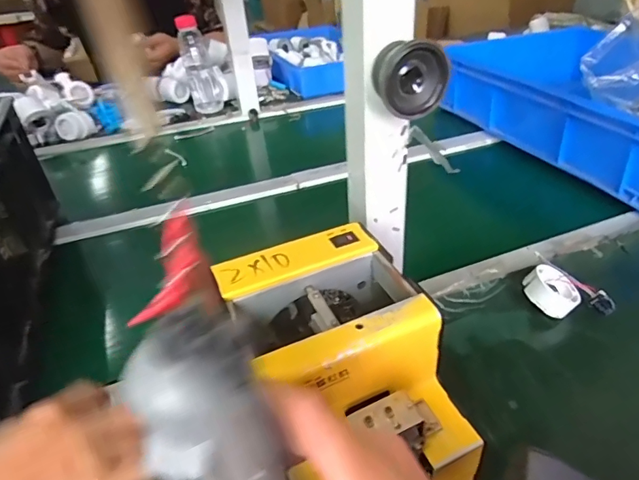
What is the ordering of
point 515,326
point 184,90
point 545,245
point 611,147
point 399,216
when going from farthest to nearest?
point 184,90, point 611,147, point 545,245, point 515,326, point 399,216

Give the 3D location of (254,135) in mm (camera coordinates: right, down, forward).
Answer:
(-144, -233, 1058)

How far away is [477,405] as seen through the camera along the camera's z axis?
0.393 metres

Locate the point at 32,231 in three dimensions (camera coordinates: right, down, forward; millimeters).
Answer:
(-376, -11, 644)

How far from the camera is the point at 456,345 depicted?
0.444 meters

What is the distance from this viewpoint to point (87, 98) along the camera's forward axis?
3.629 feet

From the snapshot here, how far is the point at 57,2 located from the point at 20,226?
1.107 meters

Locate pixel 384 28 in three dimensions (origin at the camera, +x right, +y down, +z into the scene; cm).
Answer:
(4.7, -15.1, 32.9)

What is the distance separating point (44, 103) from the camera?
0.985 meters

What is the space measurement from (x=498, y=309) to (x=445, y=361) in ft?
0.332

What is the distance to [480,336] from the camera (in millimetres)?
457

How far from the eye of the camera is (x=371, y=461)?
0.614 ft

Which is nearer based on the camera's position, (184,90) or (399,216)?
(399,216)

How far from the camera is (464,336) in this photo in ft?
1.488

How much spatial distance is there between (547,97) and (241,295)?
0.610m

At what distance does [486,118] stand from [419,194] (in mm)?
228

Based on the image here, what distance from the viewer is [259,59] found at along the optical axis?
1190 mm

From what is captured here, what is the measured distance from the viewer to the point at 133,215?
757mm

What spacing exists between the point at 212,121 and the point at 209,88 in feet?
0.310

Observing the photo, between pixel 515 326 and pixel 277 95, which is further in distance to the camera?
pixel 277 95

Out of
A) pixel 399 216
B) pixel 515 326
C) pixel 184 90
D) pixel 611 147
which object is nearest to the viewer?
pixel 399 216

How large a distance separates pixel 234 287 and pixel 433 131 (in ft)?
2.717

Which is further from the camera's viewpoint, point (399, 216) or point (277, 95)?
point (277, 95)
